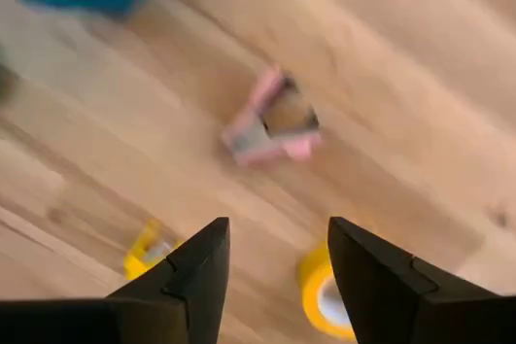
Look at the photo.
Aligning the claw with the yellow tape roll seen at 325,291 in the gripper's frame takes 3.8 cm right and 9.5 cm down.
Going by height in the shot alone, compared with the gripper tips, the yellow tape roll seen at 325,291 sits lower.
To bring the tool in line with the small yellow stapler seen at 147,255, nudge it left.
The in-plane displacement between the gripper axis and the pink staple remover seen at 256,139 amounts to 1.0 cm left and 0.8 cm up.
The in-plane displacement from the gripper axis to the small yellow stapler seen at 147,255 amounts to 8.5 cm left and 7.3 cm down.
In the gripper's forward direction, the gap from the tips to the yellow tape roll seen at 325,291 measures 8.1 cm.
